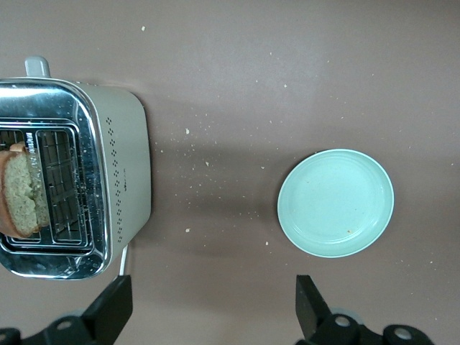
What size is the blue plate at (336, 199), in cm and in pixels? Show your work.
Physical span ≈ 20.1 cm
Opposite edges: (283, 229), (388, 176)
Span in pixels = √((388 − 283)² + (229 − 176)²) = 118 px
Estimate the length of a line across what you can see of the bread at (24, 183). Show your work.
Physical span ≈ 10.3 cm
Opposite edges: (24, 146), (24, 237)
Span in pixels = 237 − 146 = 91 px
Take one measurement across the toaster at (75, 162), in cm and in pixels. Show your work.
Physical span ≈ 24.0 cm
Opposite edges: (75, 82), (75, 279)
Span in pixels = 279 − 82 = 197 px
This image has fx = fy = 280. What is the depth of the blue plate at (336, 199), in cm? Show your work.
Depth = focal length × physical span ÷ span in pixels = 280 × 20.1 ÷ 118 = 47.7 cm
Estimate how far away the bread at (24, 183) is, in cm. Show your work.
Depth = focal length × physical span ÷ span in pixels = 280 × 10.3 ÷ 91 = 31.7 cm
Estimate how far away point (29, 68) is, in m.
0.344
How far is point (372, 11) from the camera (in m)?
0.427
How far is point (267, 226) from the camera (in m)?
0.519
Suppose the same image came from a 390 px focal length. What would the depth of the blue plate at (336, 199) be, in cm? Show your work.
Depth = focal length × physical span ÷ span in pixels = 390 × 20.1 ÷ 118 = 66.4 cm
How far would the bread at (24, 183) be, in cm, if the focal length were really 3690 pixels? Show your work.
Depth = focal length × physical span ÷ span in pixels = 3690 × 10.3 ÷ 91 = 417.7 cm
